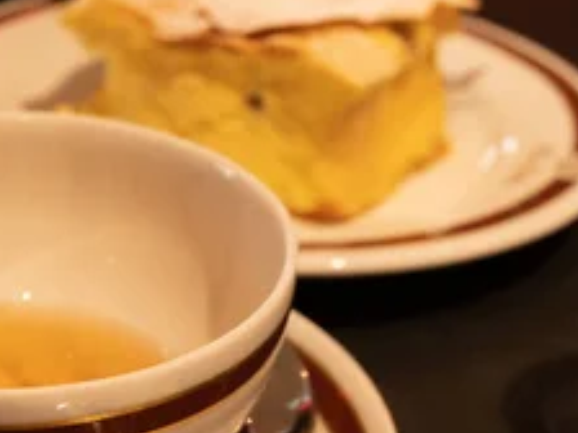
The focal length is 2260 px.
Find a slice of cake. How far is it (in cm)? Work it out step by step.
Pixel: (274, 60)
Opposite edges: (73, 3), (439, 112)
Apparent size = √((439 − 73)² + (112 − 3)²) = 382 px
Real size ≈ 9.5 cm
Depth = focal length × real size ÷ apparent size = 2260 × 9.5 ÷ 382 = 56.2 cm
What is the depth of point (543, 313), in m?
0.51
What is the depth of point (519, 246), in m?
0.51
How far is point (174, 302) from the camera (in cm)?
45.3
